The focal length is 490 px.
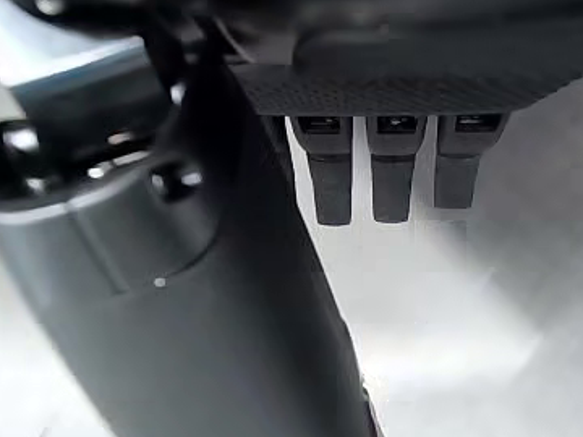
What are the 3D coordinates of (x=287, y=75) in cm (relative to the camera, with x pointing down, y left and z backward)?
(-2.0, 0.0, -7.2)

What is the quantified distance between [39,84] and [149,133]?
0.035 feet

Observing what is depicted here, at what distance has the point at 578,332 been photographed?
527mm

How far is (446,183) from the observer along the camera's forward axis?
154mm

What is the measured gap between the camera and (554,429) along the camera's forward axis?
1.727 ft

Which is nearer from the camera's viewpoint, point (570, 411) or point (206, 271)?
point (206, 271)

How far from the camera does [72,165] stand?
2.16 inches

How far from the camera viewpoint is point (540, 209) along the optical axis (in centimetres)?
58.2

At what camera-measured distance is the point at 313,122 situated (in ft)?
0.38

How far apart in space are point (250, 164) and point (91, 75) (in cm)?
1.7

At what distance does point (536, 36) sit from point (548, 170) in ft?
1.99

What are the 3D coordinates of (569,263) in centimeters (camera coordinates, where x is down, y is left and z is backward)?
(5.3, -33.3, -54.8)

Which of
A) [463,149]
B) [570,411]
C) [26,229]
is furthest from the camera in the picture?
[570,411]

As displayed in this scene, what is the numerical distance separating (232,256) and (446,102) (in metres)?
0.05

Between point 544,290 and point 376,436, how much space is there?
56.3 centimetres

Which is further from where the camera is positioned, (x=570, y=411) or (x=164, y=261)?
(x=570, y=411)

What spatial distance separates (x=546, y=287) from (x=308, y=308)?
23.23 inches

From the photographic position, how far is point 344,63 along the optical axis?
6.6cm

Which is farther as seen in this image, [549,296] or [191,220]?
[549,296]

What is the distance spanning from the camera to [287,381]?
0.202ft

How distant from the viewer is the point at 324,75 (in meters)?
0.07

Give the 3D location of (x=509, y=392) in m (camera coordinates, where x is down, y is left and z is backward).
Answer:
(0.218, -0.270, -0.569)

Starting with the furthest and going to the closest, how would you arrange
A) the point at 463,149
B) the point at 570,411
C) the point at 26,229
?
the point at 570,411 > the point at 463,149 > the point at 26,229
